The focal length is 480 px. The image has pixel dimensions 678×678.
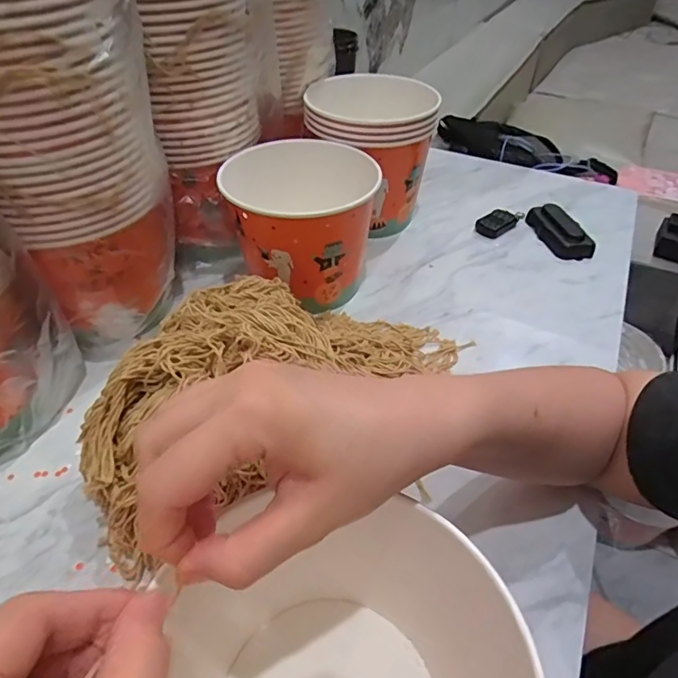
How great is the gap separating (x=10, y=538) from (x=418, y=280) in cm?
45.9

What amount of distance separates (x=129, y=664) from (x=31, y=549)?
0.263m

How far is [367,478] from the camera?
0.195 meters

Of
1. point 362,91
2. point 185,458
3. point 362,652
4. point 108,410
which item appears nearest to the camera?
point 185,458

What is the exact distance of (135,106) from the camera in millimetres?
377

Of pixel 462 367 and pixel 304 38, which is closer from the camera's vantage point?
pixel 462 367

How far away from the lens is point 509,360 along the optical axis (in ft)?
1.602

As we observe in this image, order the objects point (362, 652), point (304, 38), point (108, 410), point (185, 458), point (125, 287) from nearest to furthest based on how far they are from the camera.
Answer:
point (185, 458) → point (362, 652) → point (108, 410) → point (125, 287) → point (304, 38)

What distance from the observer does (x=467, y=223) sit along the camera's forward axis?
66.8 cm

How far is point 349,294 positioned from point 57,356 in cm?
29.3

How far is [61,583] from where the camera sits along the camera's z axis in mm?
335

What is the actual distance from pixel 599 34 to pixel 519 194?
6.674ft

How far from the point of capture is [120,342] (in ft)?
1.610

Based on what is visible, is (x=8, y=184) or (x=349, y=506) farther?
(x=8, y=184)

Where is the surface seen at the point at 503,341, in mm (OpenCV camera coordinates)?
(175, 2, 510)

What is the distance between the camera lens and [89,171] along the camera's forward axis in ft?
1.223

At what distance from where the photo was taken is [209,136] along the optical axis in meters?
0.480

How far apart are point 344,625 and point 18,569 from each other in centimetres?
23.1

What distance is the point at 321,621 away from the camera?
0.312m

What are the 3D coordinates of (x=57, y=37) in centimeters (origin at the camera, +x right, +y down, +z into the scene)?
(-18.3, -19.6, 31.2)

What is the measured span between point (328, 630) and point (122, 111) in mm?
401

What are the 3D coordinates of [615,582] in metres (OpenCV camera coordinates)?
(0.499, 0.440, 0.867)

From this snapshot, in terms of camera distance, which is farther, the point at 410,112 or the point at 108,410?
the point at 410,112
